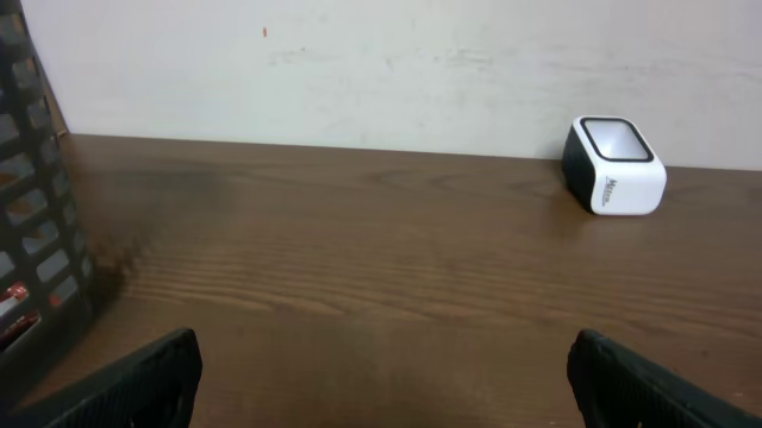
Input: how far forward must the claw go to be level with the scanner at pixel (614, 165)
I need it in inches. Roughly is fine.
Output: 14
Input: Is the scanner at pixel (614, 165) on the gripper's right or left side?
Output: right
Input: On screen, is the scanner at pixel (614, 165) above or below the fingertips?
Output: above
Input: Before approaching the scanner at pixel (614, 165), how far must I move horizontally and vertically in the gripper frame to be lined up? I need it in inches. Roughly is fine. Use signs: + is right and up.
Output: [10, -3]
